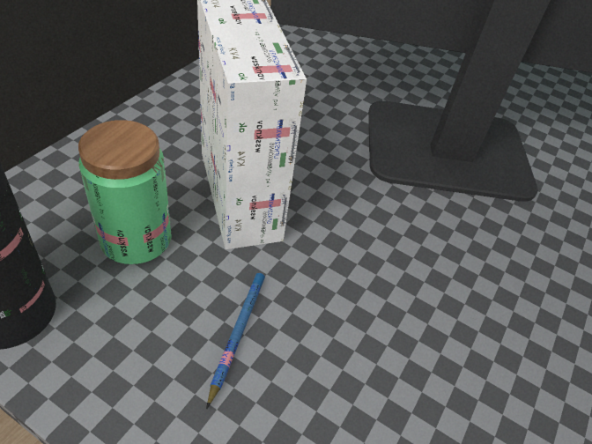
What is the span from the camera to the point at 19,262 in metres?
0.400

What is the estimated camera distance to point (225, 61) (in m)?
0.415

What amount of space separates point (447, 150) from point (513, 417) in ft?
1.118

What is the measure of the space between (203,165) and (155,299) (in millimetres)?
197

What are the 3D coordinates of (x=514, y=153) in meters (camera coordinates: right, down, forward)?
(0.300, -0.094, 0.700)

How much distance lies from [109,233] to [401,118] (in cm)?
43.3

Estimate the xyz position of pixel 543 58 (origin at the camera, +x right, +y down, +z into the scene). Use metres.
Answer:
(0.287, -0.189, 0.591)

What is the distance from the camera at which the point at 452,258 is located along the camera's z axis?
572 mm

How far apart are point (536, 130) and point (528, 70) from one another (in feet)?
0.598

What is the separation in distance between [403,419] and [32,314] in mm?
328

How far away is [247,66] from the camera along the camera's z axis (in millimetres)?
413

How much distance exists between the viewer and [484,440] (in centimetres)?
43.7

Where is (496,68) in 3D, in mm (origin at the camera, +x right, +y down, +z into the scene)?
(226, -173, 576)

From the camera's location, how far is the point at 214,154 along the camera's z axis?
527 mm

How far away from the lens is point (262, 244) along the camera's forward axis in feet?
1.823

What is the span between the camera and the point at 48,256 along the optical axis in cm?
51.5

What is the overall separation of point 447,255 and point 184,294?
289mm

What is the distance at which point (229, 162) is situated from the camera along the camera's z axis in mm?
456
